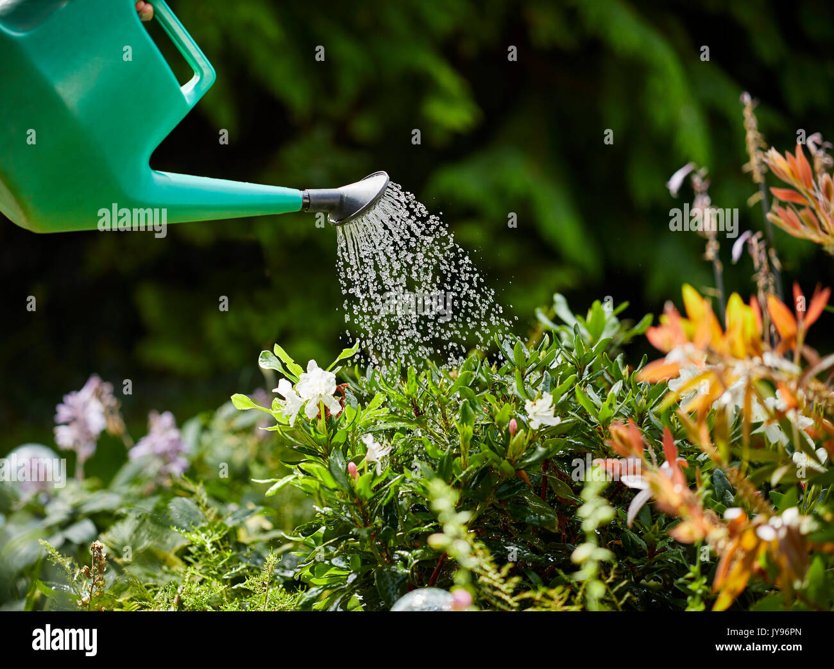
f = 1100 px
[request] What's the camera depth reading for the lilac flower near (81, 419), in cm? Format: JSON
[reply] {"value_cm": 159.7}
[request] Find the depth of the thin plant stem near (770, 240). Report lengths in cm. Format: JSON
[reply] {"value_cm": 138.5}
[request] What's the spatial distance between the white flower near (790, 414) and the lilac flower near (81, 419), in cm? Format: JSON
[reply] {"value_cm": 103.5}
